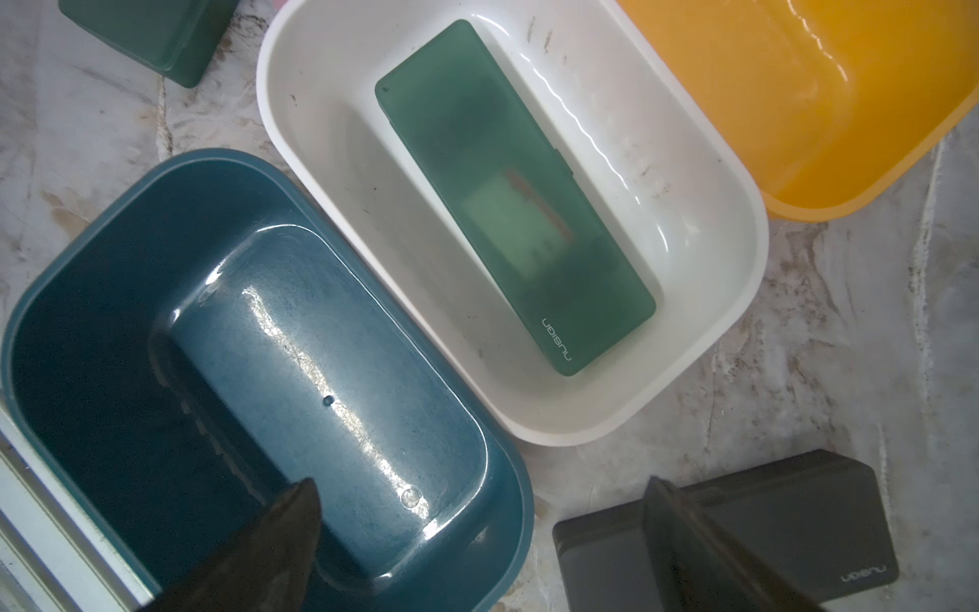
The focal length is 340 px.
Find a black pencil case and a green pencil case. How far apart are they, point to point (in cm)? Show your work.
Black pencil case: at (768, 530), depth ~ 20.3 cm
Green pencil case: at (514, 196), depth ~ 20.4 cm
Offset in the image plane ~ 23.9 cm
Depth offset = 20.4 - 20.3 = 0.1 cm
Total distance = sqrt(offset in the image plane**2 + depth offset**2) = sqrt(23.9**2 + 0.1**2) = 23.9 cm
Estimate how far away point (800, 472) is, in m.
0.209
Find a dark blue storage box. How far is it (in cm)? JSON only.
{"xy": [80, 318], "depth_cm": 17.5}
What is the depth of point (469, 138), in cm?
20.3
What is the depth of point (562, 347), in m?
0.198
